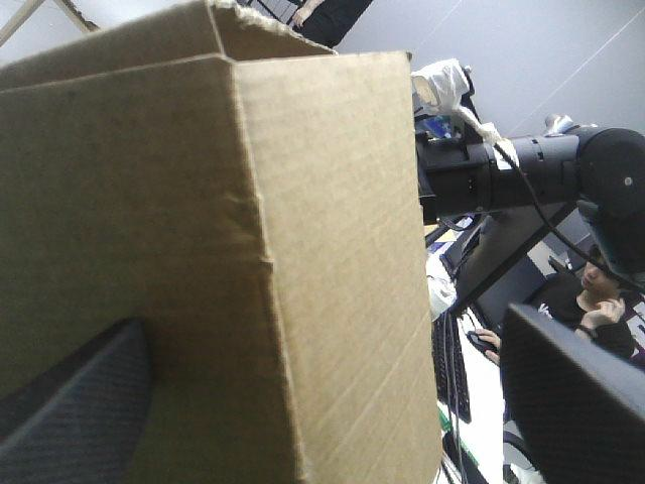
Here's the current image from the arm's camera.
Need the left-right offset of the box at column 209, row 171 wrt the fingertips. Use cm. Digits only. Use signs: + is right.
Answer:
-2.4
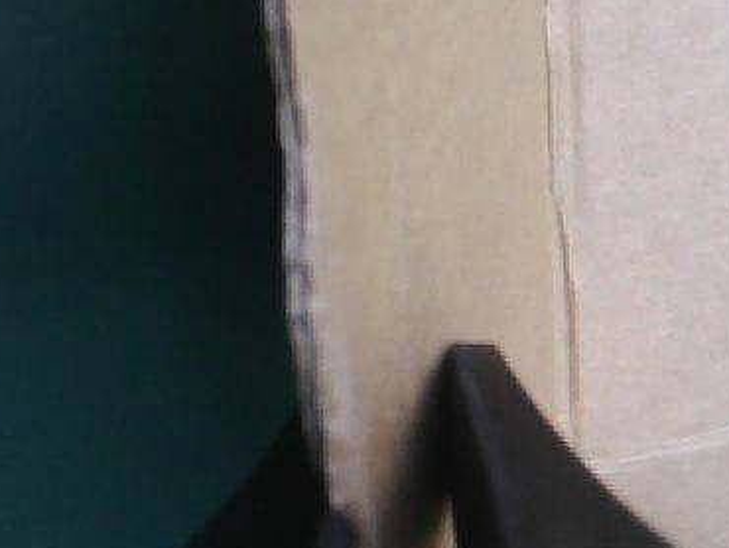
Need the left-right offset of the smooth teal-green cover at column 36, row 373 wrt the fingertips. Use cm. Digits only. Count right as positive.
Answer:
-6.1
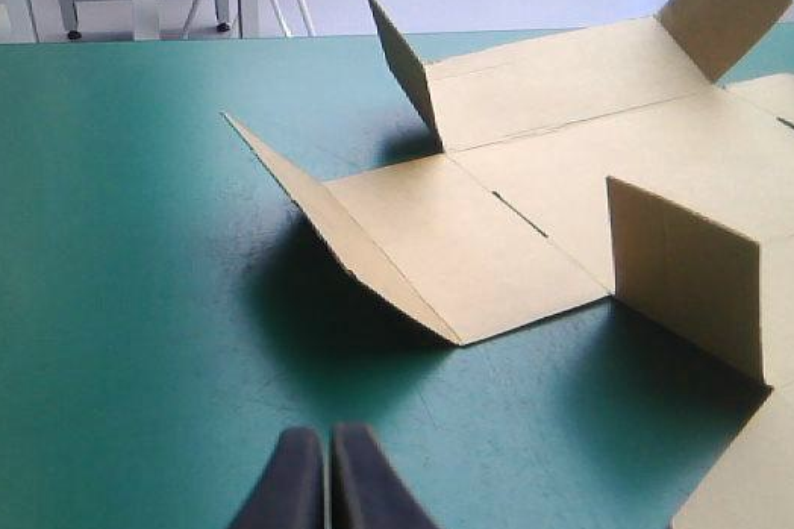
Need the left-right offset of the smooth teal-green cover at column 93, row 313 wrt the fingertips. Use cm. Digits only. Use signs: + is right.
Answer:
-12.5
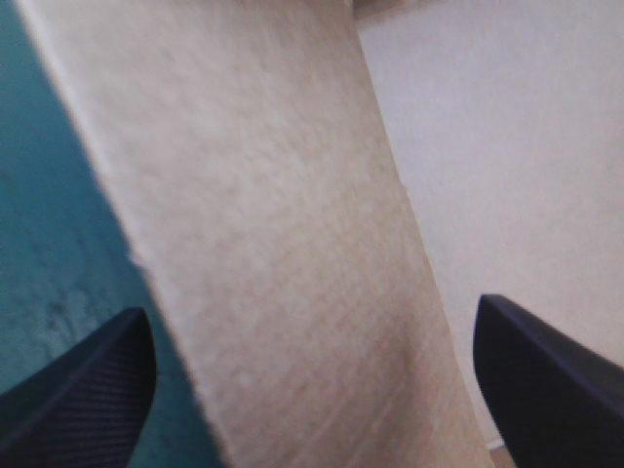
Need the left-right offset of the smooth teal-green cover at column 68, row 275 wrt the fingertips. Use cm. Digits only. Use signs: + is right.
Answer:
-9.4
